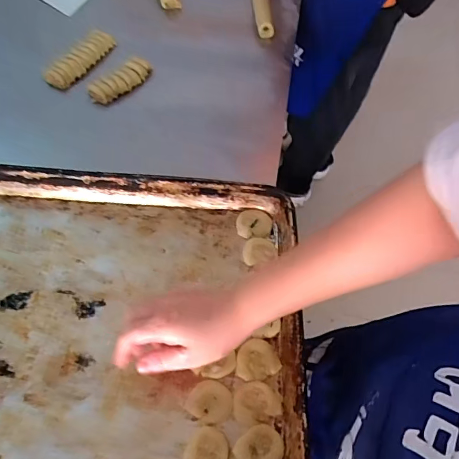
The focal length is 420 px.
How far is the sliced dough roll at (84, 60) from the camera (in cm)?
74.7
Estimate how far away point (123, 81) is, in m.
0.715
